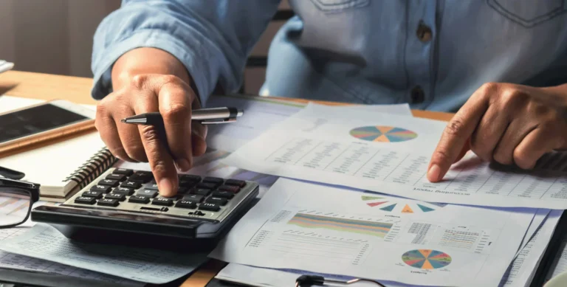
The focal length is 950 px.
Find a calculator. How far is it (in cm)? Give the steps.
Position in the image: (149, 210)
Opposite edges: (32, 215), (253, 201)
Size in the image = √((253 − 32)² + (215 − 201)²) = 221 px
Real size ≈ 19.2 cm
Distance = focal length × real size ÷ size in the image = 950 × 19.2 ÷ 221 = 82.5 cm
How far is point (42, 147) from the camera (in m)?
0.994
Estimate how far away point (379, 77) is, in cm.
129.0
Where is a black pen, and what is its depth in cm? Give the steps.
Position in the image: (196, 115)
Opposite edges: (122, 121), (243, 113)
Size in the image = √((243 − 122)² + (121 − 113)²) = 121 px
Real size ≈ 12.1 cm
Distance = focal length × real size ÷ size in the image = 950 × 12.1 ÷ 121 = 95.0 cm
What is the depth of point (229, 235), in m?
0.819
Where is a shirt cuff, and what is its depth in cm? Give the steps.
Position in the image: (151, 42)
Opposite edges: (94, 61), (213, 61)
Size in the image = 213 − 94 = 119 px
Real size ≈ 14.0 cm
Distance = focal length × real size ÷ size in the image = 950 × 14.0 ÷ 119 = 111.8 cm
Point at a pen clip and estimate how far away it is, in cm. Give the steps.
Position in the image: (218, 121)
Opposite edges: (201, 122), (235, 119)
Size in the image = √((235 − 201)² + (122 − 119)²) = 34 px
Real size ≈ 3.5 cm
Distance = focal length × real size ÷ size in the image = 950 × 3.5 ÷ 34 = 97.8 cm
